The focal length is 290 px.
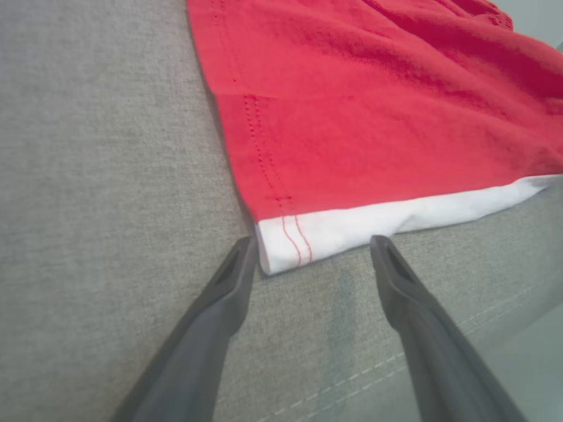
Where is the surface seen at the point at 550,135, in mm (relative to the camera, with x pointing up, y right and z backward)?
(55, 195, -183)

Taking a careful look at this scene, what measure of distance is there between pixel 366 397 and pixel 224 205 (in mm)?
89

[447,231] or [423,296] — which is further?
[447,231]

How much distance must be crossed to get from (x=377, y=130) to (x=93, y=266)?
0.13 m

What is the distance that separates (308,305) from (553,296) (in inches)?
7.48

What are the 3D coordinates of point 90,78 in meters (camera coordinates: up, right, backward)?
(0.049, -0.070, -0.111)

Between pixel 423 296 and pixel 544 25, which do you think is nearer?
pixel 423 296

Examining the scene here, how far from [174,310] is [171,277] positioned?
10 millimetres

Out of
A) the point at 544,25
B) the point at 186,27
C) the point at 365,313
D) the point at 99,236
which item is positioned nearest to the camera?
the point at 99,236

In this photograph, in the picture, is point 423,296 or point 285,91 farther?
point 285,91

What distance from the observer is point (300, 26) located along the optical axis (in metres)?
0.15

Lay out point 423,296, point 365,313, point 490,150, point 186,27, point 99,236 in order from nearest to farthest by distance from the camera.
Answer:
point 423,296 < point 99,236 < point 365,313 < point 186,27 < point 490,150

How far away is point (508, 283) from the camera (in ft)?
0.51

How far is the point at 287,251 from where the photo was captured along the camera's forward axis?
0.11m

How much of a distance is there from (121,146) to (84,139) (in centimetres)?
1.1

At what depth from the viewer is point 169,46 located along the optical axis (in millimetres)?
129

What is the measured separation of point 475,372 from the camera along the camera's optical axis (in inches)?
2.11

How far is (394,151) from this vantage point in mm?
145

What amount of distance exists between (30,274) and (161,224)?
0.04 meters

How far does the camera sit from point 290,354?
10.3 cm

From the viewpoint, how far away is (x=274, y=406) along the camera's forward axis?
9.6 cm

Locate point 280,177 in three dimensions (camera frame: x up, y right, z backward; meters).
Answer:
(0.013, 0.000, -0.119)

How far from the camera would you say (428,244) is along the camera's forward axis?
141mm
